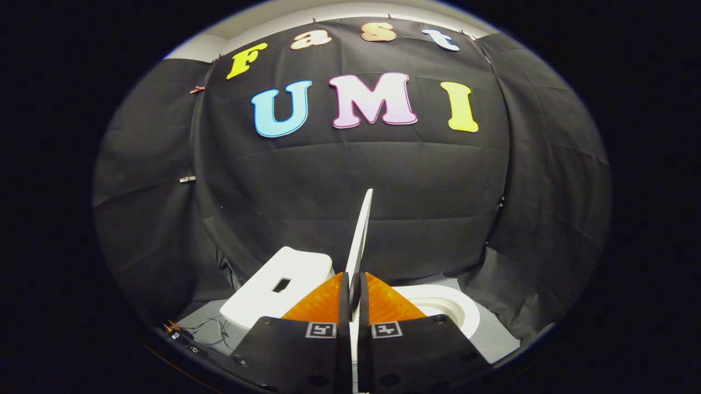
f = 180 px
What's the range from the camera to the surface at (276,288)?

39.4 cm.

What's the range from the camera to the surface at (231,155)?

78.5 cm.

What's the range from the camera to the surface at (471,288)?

89.7 cm.

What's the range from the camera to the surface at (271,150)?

77.2 cm.

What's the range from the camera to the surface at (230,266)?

94.6 cm.

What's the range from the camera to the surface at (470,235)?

83.7 cm.

